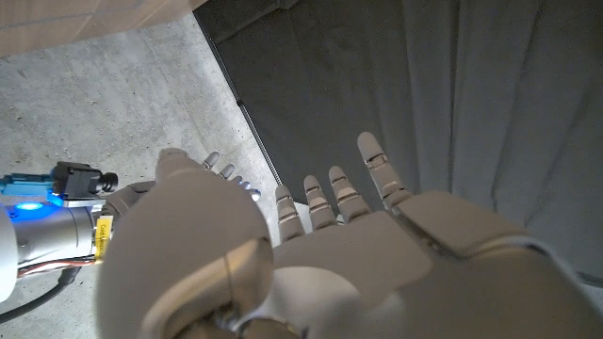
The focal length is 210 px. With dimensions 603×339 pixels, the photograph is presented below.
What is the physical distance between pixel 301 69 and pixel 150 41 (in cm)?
51.6

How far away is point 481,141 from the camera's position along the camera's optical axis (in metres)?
0.497

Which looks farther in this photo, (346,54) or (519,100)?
(346,54)

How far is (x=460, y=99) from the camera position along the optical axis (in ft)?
1.554

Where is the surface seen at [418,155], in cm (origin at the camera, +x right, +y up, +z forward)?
(35.2, 5.1, 60.5)

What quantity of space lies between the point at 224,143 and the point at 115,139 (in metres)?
0.394

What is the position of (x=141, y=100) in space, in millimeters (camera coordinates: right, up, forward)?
(-516, 229, 697)

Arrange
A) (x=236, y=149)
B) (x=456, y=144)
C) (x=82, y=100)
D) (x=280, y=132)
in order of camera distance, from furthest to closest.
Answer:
(x=236, y=149) → (x=280, y=132) → (x=82, y=100) → (x=456, y=144)

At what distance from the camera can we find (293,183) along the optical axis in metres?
1.070

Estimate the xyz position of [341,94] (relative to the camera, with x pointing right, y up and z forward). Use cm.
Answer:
(13.5, 22.4, 63.4)

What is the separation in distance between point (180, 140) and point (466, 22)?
88.5cm

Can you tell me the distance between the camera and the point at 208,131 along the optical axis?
2.949ft

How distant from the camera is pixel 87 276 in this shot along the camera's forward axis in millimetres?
617

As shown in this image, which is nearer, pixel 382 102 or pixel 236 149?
pixel 382 102

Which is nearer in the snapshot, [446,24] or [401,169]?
[446,24]

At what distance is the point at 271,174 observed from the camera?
3.833 feet

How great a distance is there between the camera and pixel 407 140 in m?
0.599

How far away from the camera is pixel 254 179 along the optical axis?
1137mm

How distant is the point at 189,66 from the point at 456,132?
2.973 ft

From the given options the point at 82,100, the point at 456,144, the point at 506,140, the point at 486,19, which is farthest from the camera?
the point at 82,100

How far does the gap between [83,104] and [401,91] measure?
0.866 m

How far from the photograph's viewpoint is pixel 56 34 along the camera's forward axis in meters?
0.464

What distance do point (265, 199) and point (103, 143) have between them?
2.340 ft
